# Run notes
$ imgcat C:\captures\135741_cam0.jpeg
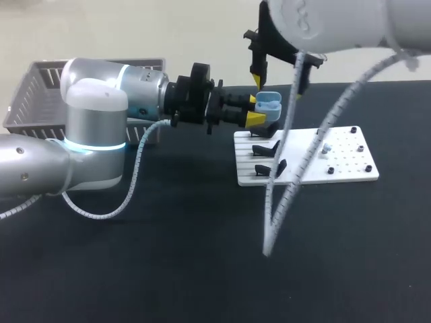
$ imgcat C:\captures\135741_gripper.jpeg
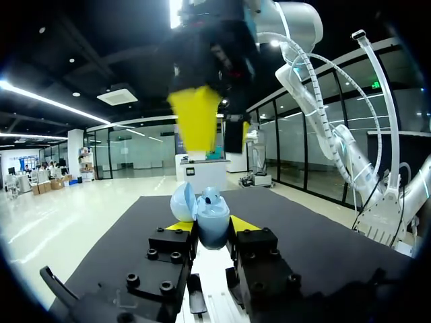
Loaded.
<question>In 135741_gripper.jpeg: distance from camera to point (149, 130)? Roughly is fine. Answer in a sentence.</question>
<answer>By my estimate, point (149, 130) is 15 ft from the camera.</answer>
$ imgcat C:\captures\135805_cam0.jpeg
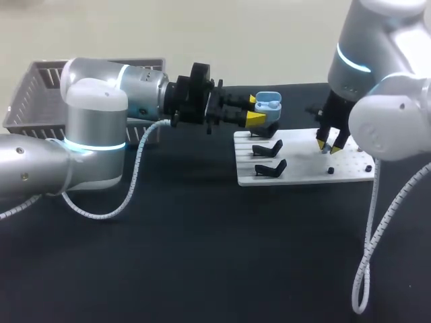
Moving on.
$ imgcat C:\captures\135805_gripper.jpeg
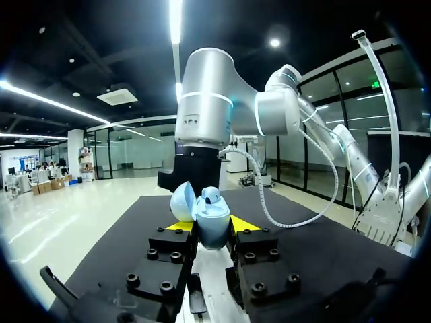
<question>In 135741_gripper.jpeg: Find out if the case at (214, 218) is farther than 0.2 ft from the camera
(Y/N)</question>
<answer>Y</answer>
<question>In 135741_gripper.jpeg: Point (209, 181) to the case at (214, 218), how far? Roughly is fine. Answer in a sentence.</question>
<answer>The case at (214, 218) lies at a distance from point (209, 181) of about 9 ft.</answer>
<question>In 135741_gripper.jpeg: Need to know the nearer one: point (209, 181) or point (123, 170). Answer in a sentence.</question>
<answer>Between point (209, 181) and point (123, 170), the one that comes first in depth is point (209, 181).</answer>
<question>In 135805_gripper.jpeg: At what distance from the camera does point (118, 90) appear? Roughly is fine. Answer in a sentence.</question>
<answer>Along the camera's viewing axis, point (118, 90) is 7 ft out.</answer>
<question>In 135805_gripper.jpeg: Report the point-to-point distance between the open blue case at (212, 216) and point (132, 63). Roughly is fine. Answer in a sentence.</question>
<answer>The open blue case at (212, 216) and point (132, 63) sit about 10 ft from each other.</answer>
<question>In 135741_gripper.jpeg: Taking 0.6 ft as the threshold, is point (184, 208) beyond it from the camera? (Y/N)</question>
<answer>N</answer>
